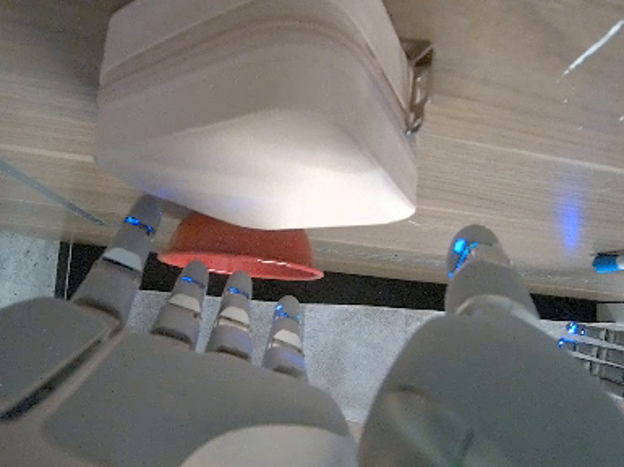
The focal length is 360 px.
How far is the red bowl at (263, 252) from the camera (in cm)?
30.9
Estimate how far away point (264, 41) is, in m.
0.089
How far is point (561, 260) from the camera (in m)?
0.459
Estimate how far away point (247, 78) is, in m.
0.090
